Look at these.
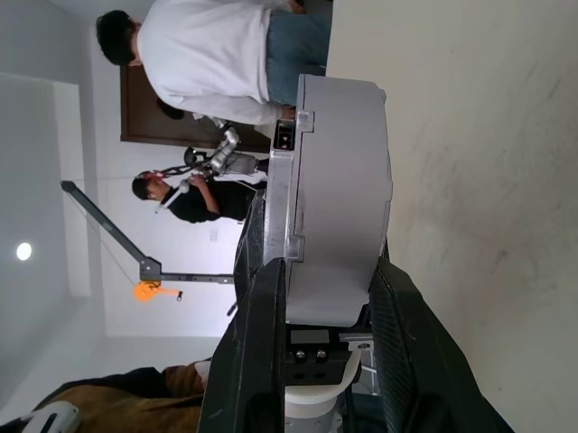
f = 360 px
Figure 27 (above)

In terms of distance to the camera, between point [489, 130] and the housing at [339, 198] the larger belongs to point [489, 130].
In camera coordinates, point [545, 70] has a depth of 0.166 meters.
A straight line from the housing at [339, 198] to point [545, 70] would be 0.153 meters long.
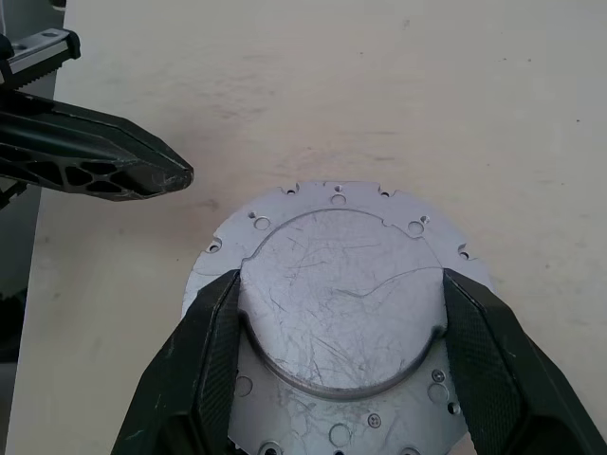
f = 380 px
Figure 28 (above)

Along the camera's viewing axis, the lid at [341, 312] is 0.094 meters out.
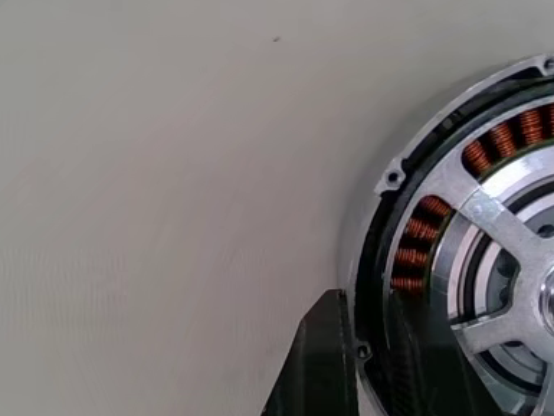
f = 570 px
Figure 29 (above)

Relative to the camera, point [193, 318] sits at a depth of 0.122 meters.
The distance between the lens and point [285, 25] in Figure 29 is 0.124 meters.
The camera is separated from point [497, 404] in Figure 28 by 0.069 meters.
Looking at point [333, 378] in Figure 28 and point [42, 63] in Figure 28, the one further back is point [42, 63] in Figure 28.
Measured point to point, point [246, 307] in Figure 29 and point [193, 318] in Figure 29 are 0.012 meters apart.
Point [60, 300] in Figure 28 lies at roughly 0.159 meters from the camera.
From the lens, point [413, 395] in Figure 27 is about 0.063 meters away.
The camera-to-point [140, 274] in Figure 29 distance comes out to 0.119 meters.
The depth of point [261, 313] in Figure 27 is 0.072 meters.
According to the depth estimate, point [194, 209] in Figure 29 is 0.120 meters from the camera.
